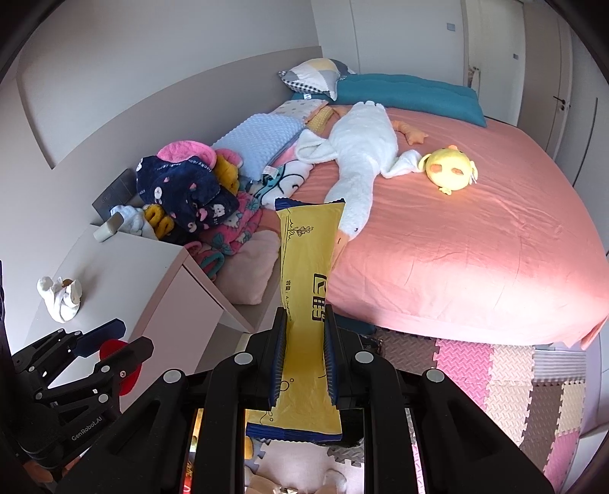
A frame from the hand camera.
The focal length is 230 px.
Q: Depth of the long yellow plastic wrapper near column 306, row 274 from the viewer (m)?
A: Around 0.13 metres.
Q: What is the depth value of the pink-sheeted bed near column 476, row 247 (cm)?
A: Around 55 centimetres.
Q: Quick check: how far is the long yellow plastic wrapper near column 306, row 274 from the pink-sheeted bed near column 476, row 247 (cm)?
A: Around 65 centimetres.
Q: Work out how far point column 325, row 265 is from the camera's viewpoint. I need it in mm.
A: Around 130 millimetres.
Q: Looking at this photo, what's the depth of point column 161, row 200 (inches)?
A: Around 20 inches.
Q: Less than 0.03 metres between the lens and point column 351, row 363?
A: No.
